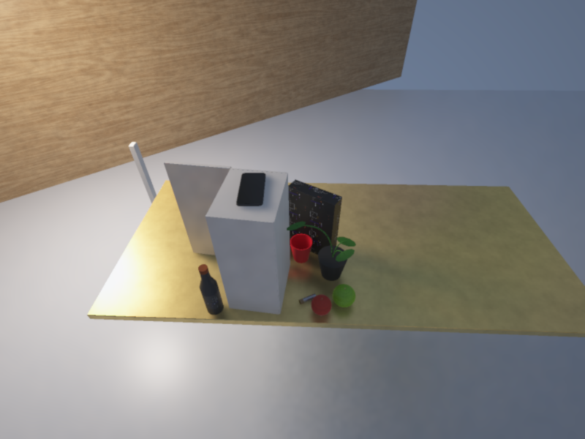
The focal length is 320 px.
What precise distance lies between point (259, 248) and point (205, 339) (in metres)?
1.377

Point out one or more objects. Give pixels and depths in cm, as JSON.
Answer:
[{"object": "box", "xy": [314, 214], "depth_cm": 120.8}, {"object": "cup", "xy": [300, 244], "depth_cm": 133.3}, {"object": "phone", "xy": [251, 189], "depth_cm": 93.1}, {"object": "bottle", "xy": [210, 291], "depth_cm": 105.1}]

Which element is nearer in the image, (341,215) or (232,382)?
(341,215)

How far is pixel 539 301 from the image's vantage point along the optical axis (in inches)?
46.11

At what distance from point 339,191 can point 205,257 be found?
764 millimetres

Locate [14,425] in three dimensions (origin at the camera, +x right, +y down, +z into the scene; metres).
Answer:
(-1.473, 1.089, 1.681)

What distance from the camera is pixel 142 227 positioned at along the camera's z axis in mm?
1487

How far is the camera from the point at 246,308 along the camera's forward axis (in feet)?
3.764

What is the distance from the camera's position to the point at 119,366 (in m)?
1.904

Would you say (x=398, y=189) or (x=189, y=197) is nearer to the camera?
(x=189, y=197)

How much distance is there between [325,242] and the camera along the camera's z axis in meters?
1.272

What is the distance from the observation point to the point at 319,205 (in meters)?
1.167

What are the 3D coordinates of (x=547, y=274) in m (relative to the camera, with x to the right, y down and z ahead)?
(1.010, 0.219, 1.259)

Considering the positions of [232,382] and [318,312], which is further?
[232,382]

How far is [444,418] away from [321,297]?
3.916 ft

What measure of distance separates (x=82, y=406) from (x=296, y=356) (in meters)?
1.206

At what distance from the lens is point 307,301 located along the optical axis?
46.04 inches

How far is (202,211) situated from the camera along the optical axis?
1186 mm
